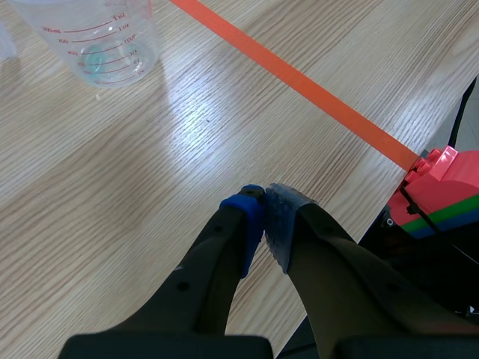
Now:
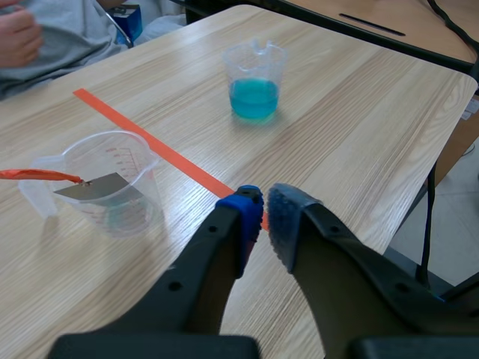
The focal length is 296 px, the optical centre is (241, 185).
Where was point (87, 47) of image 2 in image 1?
out of view
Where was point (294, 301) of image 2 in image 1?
[330, 175]
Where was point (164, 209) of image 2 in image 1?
[163, 57]
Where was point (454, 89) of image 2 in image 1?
out of view
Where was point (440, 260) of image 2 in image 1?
hidden
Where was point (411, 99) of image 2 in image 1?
out of view
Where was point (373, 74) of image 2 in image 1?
out of view
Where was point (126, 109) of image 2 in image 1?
out of view
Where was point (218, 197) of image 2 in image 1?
[234, 47]
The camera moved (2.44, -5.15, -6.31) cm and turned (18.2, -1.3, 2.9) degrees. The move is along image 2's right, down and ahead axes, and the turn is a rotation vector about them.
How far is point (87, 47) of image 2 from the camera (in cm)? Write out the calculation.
Same point in image 1: out of view, so can't triangulate
Depth ≈ 77.0 cm
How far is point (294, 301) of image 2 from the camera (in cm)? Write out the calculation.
Same point in image 1: (330, 175)
Lens distortion: small
With the camera's turn undone = (330, 175) rotated by (-18.2, 1.3, -2.9) degrees = (343, 267)
Disparity in x = 343 − 294 = 49 px
Pixels from centre = 343 − 241 = 102 px
Depth = (focal length × move right − pixels from centre × move ahead) ÷ disparity = (296 × 2.44 − 102 × (-6.31)) ÷ 49 = (722.24 − (-643.62)) ÷ 49 = 1365.86 ÷ 49 = 27.9 cm
